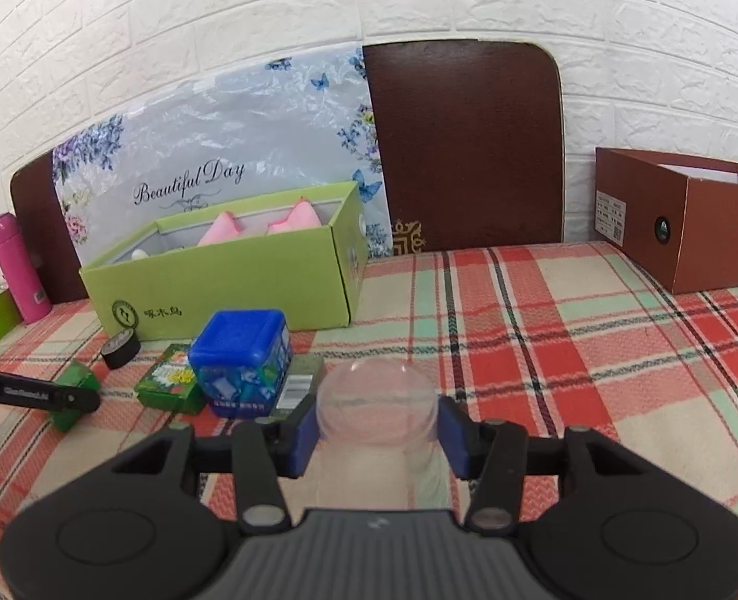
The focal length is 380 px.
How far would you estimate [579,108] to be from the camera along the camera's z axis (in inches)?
14.80

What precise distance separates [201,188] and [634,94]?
560 millimetres

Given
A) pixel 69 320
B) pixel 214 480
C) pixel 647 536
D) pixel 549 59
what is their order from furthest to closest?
pixel 69 320 → pixel 549 59 → pixel 214 480 → pixel 647 536

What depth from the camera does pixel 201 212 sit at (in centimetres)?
44.5

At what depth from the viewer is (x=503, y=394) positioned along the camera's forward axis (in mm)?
232

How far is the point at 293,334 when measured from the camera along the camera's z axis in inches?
12.86

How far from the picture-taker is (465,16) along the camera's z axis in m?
0.343

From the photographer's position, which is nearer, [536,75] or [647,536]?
[647,536]

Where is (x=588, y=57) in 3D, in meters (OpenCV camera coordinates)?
(0.261, -0.294, 0.344)

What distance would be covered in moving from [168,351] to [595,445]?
0.311m

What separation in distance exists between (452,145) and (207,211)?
0.300 m

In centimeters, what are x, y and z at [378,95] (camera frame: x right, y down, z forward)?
(0.9, -22.0, 37.7)

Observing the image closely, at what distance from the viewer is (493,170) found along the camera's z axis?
1.319ft

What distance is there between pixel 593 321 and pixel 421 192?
235mm

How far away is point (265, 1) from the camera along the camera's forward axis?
346 mm

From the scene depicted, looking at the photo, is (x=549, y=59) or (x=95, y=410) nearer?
(x=95, y=410)

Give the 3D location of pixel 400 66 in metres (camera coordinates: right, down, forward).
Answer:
(0.033, -0.250, 0.360)

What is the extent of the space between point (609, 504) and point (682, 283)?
0.333m

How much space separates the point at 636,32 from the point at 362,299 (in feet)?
1.594

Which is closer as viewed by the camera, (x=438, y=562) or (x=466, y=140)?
(x=438, y=562)

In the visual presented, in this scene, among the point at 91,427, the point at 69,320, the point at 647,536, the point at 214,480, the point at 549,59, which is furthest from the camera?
the point at 69,320

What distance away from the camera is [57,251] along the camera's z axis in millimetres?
492

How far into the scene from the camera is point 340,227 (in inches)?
12.16
